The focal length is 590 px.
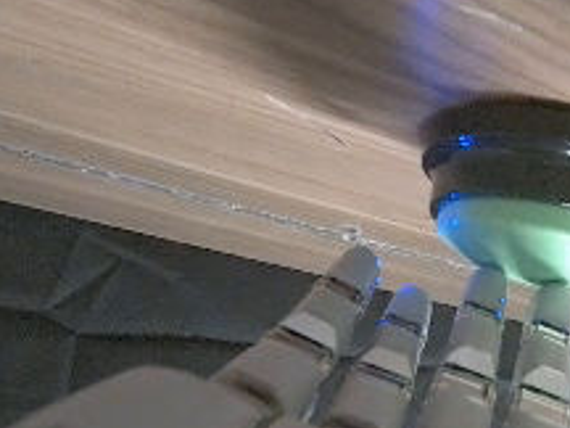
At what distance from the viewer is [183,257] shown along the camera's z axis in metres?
0.689

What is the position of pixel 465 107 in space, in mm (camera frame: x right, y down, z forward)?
(51, -29, 170)

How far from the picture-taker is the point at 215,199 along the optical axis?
42.1 centimetres

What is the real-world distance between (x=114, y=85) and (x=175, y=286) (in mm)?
440

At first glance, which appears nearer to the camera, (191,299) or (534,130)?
(534,130)

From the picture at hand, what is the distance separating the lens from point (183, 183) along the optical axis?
39.8cm

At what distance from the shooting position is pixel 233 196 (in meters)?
0.400

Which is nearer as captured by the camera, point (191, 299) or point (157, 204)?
point (157, 204)

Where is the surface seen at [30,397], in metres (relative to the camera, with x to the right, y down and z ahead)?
(-0.233, 0.170, 0.663)

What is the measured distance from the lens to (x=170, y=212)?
0.518 m

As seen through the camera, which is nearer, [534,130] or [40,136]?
[534,130]

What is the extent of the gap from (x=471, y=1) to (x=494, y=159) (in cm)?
3.8

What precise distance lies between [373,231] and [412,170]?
0.143 m

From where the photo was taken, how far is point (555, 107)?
0.149 metres

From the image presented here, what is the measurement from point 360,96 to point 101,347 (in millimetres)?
537

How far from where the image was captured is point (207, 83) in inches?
9.11

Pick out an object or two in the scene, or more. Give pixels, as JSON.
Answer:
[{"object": "green cap", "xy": [542, 233]}]

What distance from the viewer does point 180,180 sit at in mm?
393
